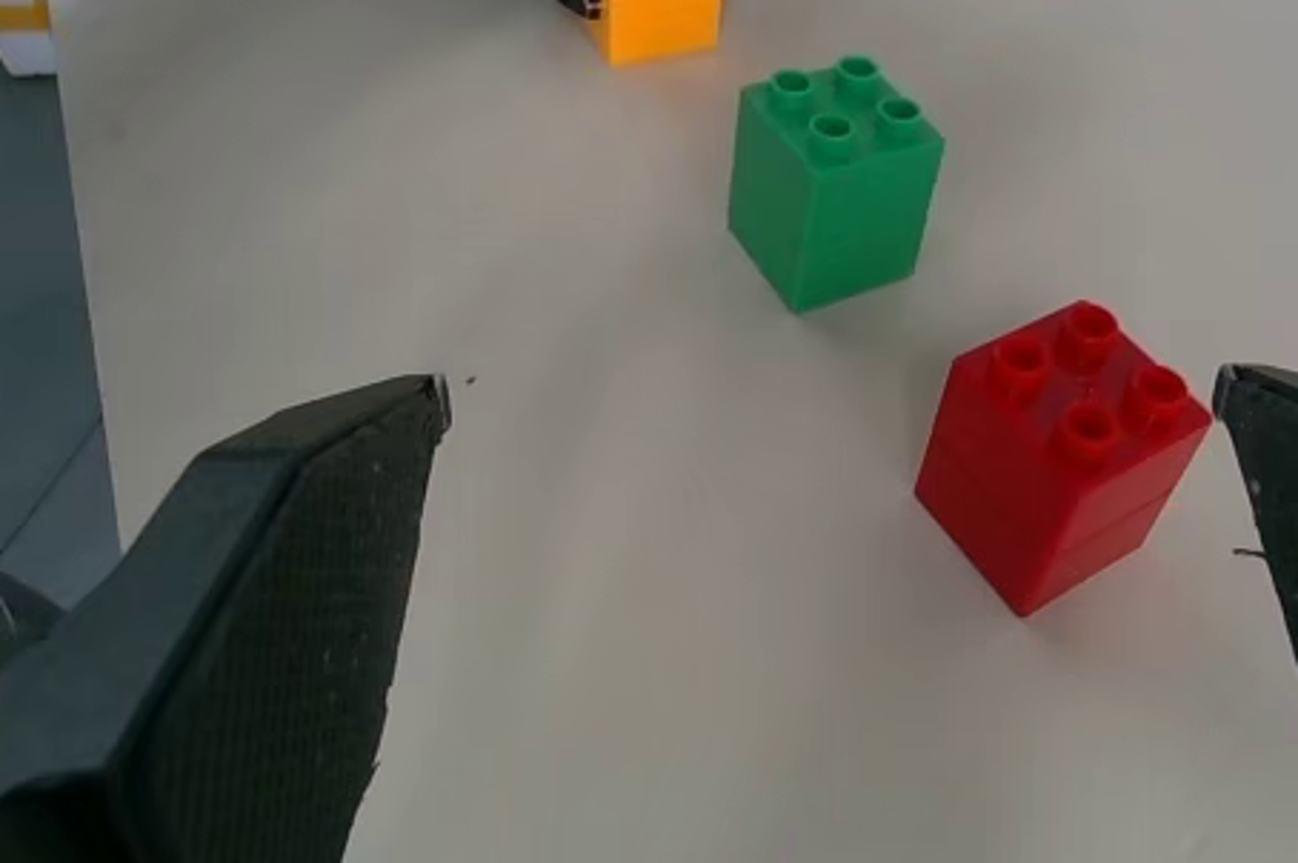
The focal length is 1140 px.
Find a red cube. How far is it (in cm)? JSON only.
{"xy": [1067, 447], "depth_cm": 17.5}
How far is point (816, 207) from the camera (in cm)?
22.5
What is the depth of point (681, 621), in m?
0.189
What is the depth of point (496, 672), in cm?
17.9
